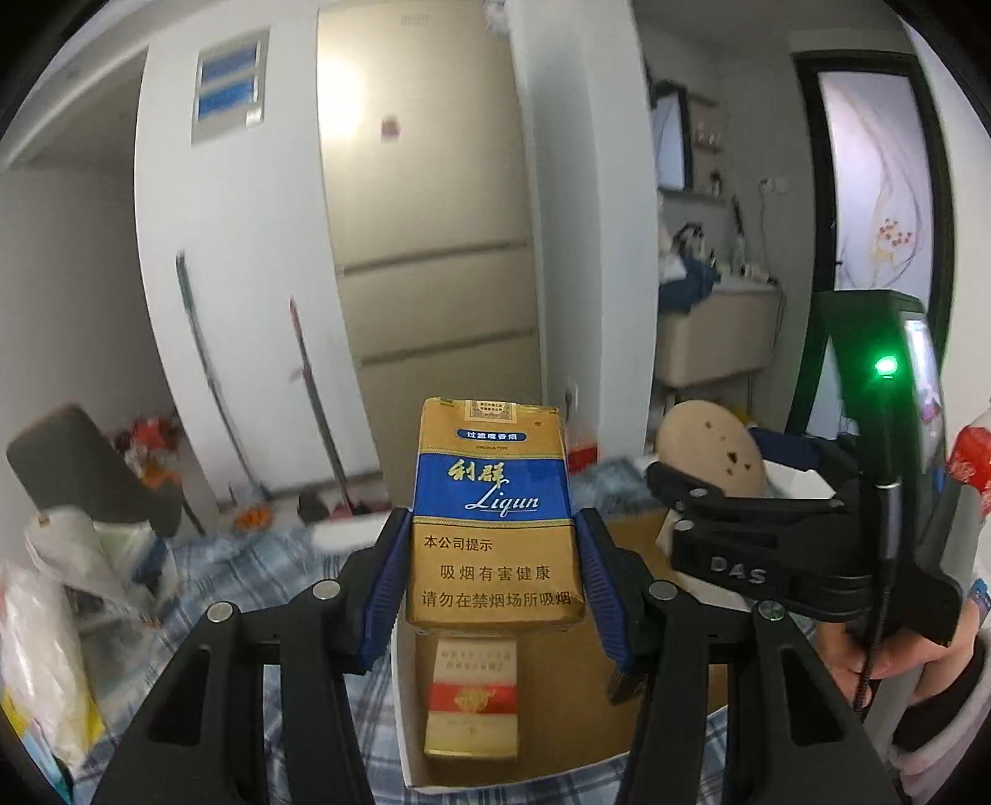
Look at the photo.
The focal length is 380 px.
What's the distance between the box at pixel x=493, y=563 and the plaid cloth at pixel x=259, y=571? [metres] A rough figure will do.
0.32 metres
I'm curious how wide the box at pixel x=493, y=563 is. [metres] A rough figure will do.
0.05 metres
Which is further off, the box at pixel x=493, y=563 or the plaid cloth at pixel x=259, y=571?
the plaid cloth
